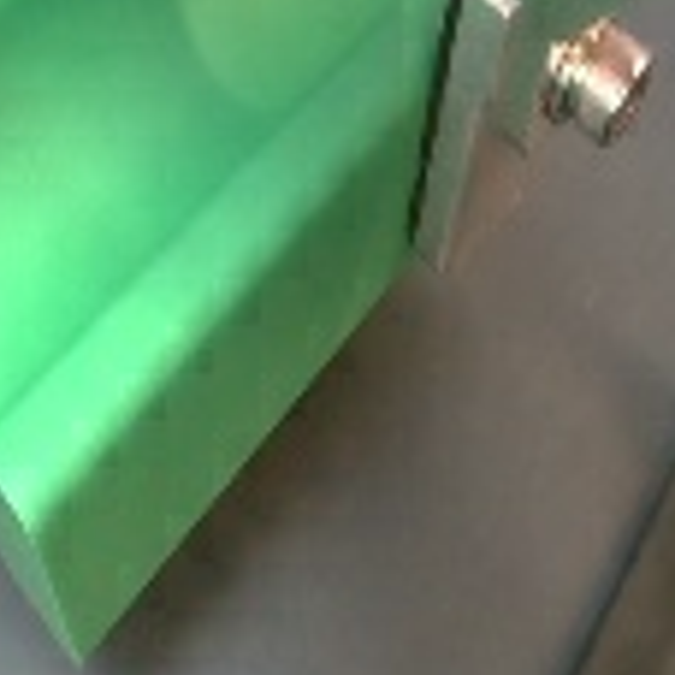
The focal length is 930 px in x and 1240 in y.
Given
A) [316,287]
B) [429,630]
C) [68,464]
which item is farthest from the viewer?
[429,630]

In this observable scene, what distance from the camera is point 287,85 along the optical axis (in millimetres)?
151

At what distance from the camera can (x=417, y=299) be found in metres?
0.177

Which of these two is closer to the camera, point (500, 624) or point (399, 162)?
point (399, 162)

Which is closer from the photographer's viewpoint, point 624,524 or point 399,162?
point 399,162

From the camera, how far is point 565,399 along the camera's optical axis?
0.171 meters

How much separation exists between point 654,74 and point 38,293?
0.455 ft

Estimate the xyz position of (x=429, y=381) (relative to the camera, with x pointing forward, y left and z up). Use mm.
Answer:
(171, -16, -6)

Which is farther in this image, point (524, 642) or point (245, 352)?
point (524, 642)

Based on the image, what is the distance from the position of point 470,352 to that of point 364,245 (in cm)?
4.3

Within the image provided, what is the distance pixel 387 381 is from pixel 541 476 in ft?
0.095

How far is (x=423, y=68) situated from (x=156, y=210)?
4.2 centimetres

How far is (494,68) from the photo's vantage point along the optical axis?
117 mm

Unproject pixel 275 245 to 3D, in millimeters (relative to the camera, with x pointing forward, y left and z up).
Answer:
(117, 8, 9)

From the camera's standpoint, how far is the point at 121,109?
0.143m

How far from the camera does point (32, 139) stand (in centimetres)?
13.6

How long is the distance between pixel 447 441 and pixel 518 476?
0.013 m

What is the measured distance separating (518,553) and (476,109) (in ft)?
0.204

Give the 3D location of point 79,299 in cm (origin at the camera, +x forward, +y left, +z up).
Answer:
(13.1, 3.7, 0.4)

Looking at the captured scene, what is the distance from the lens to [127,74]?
0.144 meters

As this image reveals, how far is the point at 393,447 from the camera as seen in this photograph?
0.165m

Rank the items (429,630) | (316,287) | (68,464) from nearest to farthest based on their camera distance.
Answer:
(68,464)
(316,287)
(429,630)

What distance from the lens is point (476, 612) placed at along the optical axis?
0.155 metres
